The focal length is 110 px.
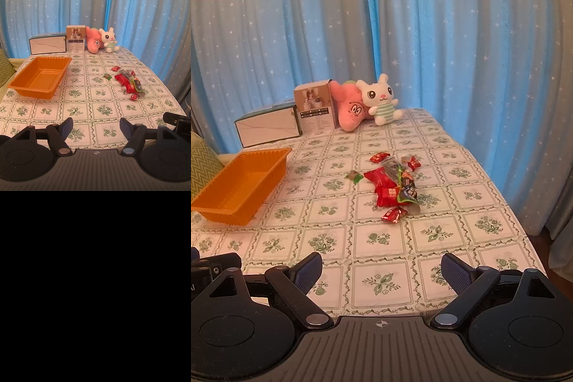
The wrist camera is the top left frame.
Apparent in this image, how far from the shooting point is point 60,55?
26.27 inches

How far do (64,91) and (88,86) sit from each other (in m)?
0.103

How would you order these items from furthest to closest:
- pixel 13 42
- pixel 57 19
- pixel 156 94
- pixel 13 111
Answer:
pixel 13 42 → pixel 57 19 → pixel 156 94 → pixel 13 111

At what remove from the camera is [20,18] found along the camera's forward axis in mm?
780

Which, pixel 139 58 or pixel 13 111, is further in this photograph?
pixel 139 58

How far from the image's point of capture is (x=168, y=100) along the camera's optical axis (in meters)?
0.428

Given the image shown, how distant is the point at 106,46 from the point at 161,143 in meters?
0.765

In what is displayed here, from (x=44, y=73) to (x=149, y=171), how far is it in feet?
1.889

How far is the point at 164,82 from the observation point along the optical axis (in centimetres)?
119.5

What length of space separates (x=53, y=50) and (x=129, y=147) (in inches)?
30.87

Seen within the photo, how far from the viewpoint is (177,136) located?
0.210ft

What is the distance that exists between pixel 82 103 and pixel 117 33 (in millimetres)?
777

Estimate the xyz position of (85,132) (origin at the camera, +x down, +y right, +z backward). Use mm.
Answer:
(107, -29, -308)

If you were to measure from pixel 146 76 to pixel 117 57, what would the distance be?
246 mm

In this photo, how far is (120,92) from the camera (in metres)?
0.446

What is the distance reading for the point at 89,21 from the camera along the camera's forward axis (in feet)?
2.687

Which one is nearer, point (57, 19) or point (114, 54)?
point (114, 54)

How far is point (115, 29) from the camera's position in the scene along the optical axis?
81.9cm

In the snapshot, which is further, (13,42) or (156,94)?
(13,42)

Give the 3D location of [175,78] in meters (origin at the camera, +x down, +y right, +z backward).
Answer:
(-0.193, 0.966, -1.053)

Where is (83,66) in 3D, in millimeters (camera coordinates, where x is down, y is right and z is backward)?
(-154, -62, -574)

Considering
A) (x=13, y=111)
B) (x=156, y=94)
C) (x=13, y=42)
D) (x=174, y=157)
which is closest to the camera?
(x=174, y=157)

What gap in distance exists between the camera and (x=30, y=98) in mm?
377
